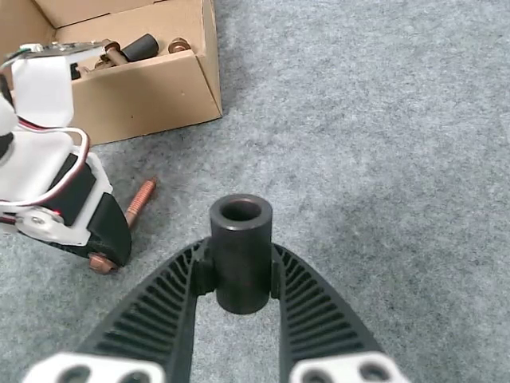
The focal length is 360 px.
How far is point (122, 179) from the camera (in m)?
0.288
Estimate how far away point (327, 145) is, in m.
0.269
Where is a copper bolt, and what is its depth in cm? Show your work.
Pixel: (179, 44)
Edges: (168, 47), (187, 42)
Apparent size = √((187 − 168)² + (47 − 42)²) = 20 px
True size ≈ 1.8 cm
Distance = focal length × true size ÷ apparent size = 360 × 1.8 ÷ 20 = 32.4 cm
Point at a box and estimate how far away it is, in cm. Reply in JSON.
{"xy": [165, 92], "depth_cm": 26.4}
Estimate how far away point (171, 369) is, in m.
0.076
